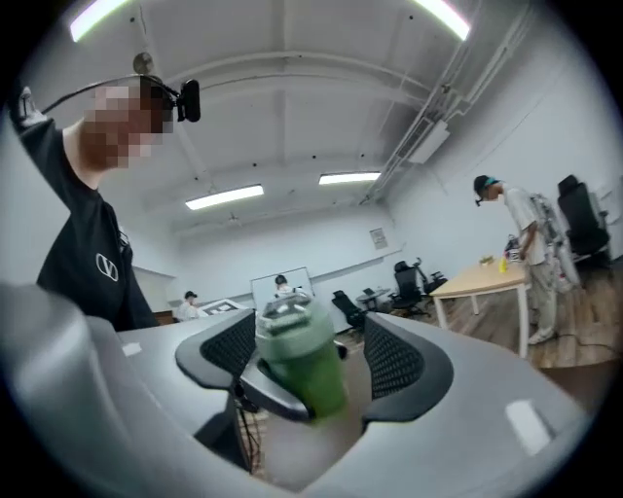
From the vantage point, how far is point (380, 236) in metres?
3.94

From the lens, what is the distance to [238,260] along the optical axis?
3.25m

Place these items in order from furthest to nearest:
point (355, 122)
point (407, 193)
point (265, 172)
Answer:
1. point (407, 193)
2. point (265, 172)
3. point (355, 122)

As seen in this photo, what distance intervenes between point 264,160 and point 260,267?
2276 mm

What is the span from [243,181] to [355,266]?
10.569ft

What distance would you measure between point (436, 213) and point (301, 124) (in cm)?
330.2

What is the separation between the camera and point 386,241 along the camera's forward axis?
3.92m

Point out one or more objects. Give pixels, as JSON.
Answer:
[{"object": "cup", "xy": [297, 365]}]

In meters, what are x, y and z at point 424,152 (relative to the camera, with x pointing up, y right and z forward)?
(1.772, 2.249, 2.158)

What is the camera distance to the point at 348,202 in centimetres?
396.5

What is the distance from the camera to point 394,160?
2709mm

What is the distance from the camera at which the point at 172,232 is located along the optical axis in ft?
9.47

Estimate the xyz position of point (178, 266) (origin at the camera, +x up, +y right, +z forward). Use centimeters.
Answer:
(-59.8, -322.1, 287.3)

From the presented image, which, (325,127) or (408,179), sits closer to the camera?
(325,127)

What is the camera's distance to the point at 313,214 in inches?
152.78

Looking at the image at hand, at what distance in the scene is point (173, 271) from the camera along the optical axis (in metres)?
2.68

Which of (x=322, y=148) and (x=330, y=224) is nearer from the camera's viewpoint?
(x=322, y=148)

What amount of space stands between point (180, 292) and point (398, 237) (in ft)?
19.83
